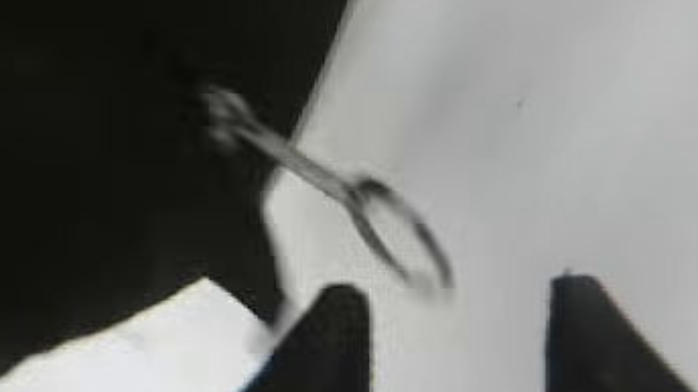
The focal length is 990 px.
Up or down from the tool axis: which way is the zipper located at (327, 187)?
Down.
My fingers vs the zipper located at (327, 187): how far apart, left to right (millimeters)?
39 mm to the left.
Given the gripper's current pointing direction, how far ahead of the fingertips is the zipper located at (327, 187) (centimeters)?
17.5 cm.
